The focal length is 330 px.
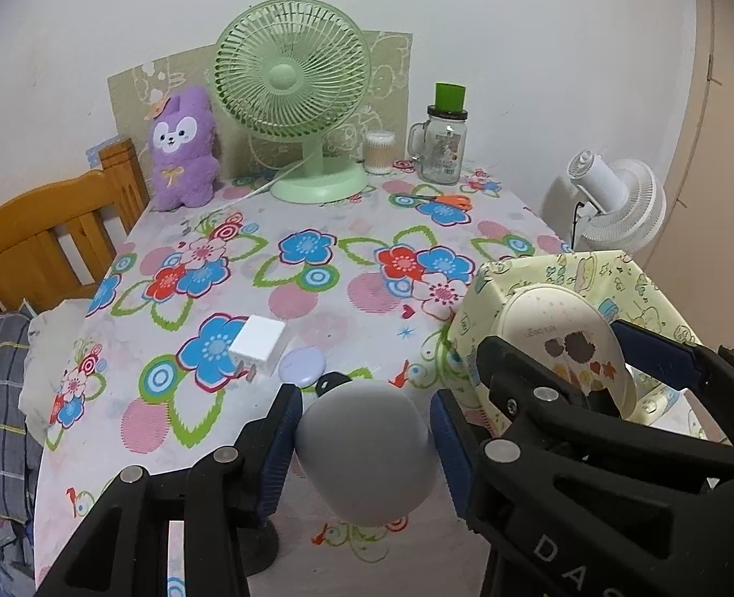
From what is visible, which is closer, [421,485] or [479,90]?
[421,485]

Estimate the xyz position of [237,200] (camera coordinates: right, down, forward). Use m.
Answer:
(-0.220, -0.168, 0.514)

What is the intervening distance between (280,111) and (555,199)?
2.600ft

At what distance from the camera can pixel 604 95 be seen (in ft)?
1.933

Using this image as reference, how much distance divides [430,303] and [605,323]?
0.719 ft

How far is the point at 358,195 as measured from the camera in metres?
0.523

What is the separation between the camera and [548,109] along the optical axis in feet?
2.023

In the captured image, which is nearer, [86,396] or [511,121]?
[86,396]

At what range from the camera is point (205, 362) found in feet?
0.918

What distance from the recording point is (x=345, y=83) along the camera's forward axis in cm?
35.4

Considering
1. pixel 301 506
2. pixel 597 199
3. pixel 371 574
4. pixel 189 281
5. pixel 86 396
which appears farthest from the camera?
pixel 597 199

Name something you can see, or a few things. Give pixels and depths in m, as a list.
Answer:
- bench [306,277]: 0.369 m
- lilac disc [302,365]: 0.275 m

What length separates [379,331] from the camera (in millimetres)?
313

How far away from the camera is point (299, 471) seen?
214 mm

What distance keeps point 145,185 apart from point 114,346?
42.5 cm

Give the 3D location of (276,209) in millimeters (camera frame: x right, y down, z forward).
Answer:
(-140, -140, 489)

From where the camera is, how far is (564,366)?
11.4 cm

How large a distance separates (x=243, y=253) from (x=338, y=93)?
242mm
